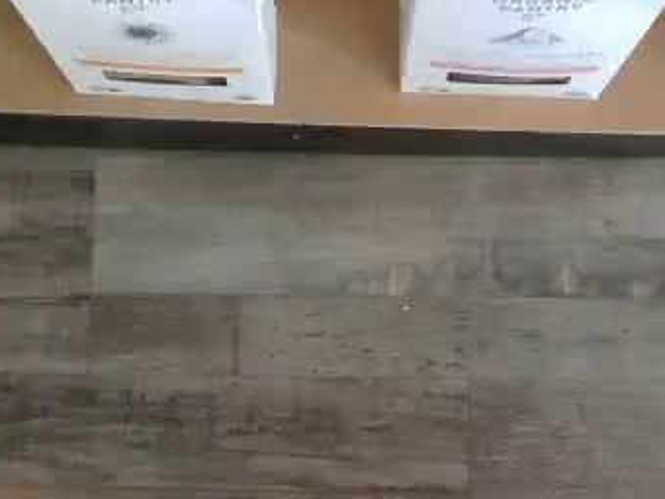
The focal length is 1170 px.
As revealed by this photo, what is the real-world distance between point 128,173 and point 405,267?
195 millimetres

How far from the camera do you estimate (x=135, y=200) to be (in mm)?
784

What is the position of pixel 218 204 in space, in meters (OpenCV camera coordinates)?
(-0.076, -0.030, 0.783)

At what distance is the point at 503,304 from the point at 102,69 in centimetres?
29.4

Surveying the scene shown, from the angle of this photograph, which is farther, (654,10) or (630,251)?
(630,251)

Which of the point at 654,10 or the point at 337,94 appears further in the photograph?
the point at 337,94

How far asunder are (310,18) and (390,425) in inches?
10.23

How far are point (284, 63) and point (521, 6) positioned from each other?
0.195m

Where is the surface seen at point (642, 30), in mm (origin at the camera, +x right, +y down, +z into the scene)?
(155, -109, 599)

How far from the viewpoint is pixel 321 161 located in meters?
0.788

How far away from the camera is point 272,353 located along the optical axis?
764 millimetres

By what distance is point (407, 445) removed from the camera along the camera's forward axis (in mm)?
751

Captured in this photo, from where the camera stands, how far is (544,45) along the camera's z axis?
622 millimetres

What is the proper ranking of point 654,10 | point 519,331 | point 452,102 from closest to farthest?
1. point 654,10
2. point 452,102
3. point 519,331

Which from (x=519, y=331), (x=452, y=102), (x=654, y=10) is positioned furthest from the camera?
(x=519, y=331)

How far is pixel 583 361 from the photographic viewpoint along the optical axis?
2.496 feet

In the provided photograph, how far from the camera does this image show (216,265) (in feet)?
2.543

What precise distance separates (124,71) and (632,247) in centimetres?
34.6

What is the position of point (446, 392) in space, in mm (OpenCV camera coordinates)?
(74, 92, 757)

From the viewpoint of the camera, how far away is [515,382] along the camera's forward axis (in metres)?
0.758

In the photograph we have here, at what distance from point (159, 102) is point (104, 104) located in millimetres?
33

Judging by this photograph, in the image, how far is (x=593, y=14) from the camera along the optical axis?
57.7 cm
